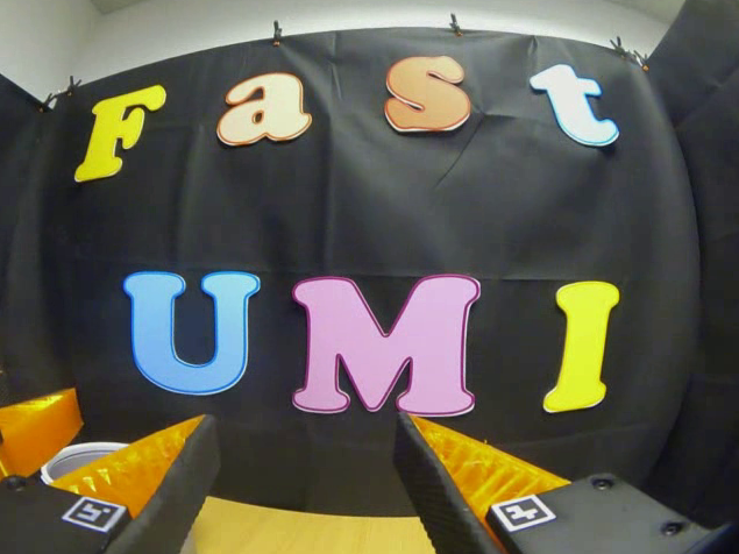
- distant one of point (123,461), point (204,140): Point (204,140).
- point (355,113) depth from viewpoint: 76 centimeters.
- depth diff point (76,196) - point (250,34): -13 centimeters.
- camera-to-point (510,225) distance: 71 centimeters.
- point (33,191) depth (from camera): 74 centimeters.
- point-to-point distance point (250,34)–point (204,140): 51 centimeters.
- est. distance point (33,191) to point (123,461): 116 centimeters.
